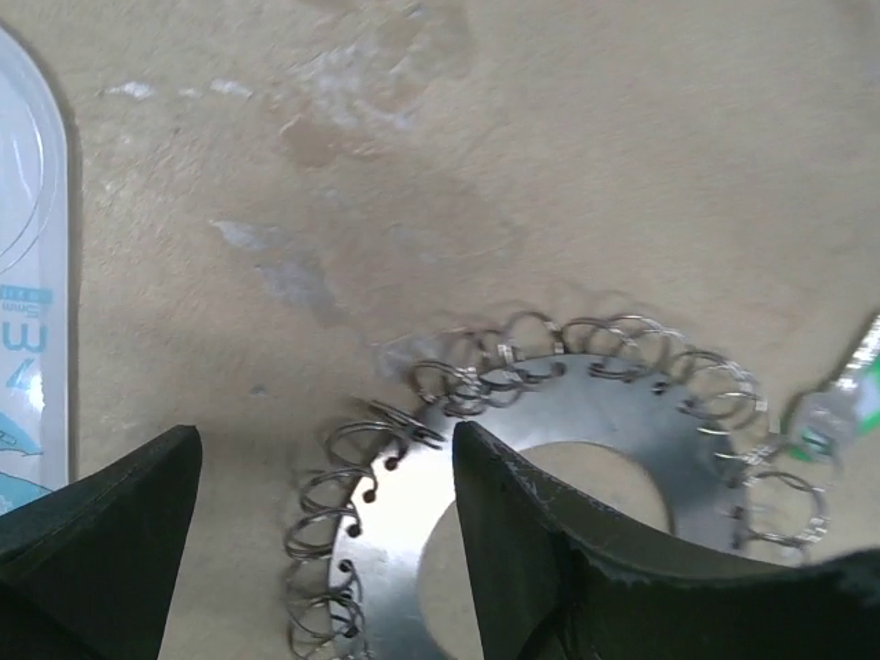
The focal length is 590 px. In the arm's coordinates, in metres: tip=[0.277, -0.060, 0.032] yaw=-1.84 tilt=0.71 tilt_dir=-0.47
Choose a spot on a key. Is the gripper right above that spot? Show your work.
Key: pixel (824, 420)
Going straight down, the gripper lands at: (319, 415)
Gap right in the image ≈ 0.168 m
Gap up in the image ≈ -0.009 m
Image right, in the arm's axes = (cos(yaw), sin(yaw)) = (cos(-1.84), sin(-1.84)) = (-0.266, -0.964)
Image up, in the arm's axes = (-sin(yaw), cos(yaw)) = (0.964, -0.266)
Move = gap right × image right + gap up × image up = 0.168 × (-0.266, -0.964) + (-0.009) × (0.964, -0.266) = (-0.053, -0.160) m
Target = tip + move = (0.277, -0.060) + (-0.053, -0.160) = (0.224, -0.220) m
Length of the move = √((-0.053)² + (-0.160)²) = 0.169 m
Lined up (within 0.02 m)? 0.169 ≥ 0.02, so no
